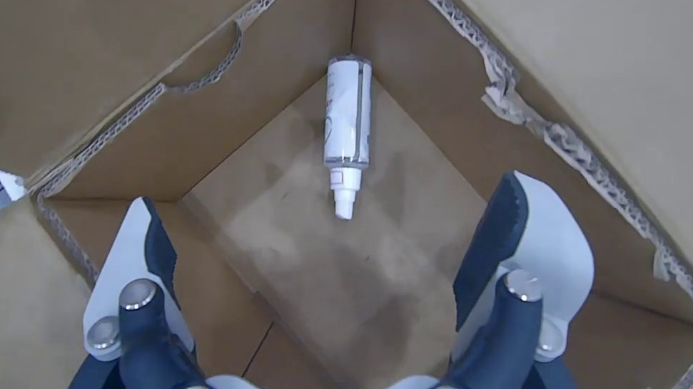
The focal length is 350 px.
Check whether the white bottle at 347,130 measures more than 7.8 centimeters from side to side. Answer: no
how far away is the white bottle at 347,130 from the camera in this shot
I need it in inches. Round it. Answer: 11 inches
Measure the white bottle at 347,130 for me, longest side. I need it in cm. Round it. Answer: 13 centimeters
